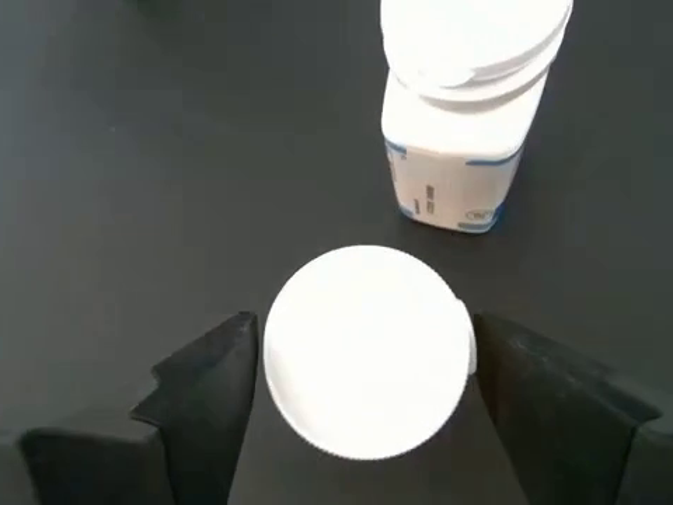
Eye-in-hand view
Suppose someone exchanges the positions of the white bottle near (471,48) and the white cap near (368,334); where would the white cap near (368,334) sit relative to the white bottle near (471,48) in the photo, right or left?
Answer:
right
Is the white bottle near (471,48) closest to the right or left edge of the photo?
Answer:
right
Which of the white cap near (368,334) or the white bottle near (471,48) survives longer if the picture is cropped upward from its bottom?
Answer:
the white bottle
